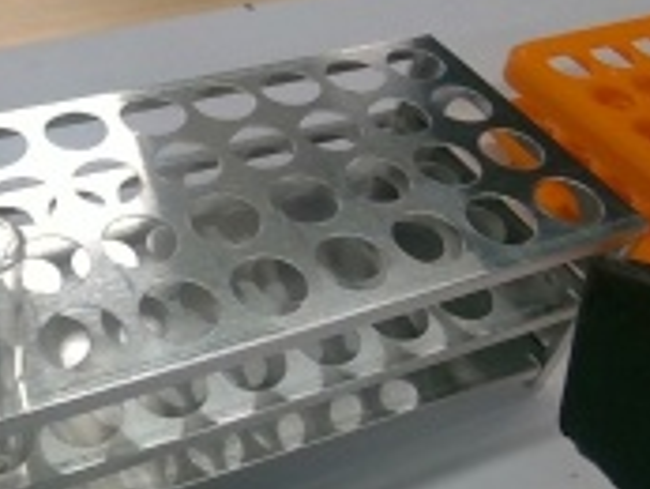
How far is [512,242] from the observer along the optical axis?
227 mm

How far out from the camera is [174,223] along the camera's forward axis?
0.203 meters

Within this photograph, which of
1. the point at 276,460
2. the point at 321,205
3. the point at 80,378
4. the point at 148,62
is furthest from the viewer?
the point at 148,62

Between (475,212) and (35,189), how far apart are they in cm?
11.8

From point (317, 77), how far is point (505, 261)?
87 mm

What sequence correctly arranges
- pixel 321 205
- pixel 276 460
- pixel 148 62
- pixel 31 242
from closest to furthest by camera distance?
pixel 31 242, pixel 321 205, pixel 276 460, pixel 148 62

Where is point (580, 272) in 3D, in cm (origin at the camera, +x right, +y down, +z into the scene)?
(7.0, 0.8, 25.0)

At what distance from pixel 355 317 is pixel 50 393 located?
2.92 inches

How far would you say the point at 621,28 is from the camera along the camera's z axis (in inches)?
14.77

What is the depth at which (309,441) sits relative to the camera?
0.776 feet

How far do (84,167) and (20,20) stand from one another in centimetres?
26.0

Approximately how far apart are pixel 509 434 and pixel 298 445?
75mm

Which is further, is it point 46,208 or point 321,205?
point 321,205

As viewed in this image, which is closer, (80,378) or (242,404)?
(80,378)

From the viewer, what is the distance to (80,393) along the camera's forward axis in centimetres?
16.5

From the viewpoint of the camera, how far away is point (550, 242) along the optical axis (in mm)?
228

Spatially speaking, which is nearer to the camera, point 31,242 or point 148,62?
point 31,242

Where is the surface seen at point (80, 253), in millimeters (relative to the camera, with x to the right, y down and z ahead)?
(-59, 2, 190)

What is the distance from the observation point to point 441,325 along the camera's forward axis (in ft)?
0.787

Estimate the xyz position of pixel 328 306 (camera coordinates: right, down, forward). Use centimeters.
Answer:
(0.0, 1.5, 19.6)

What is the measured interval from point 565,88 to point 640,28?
0.069 meters

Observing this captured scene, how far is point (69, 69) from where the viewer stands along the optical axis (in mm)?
370

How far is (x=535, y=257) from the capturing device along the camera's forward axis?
8.82 inches
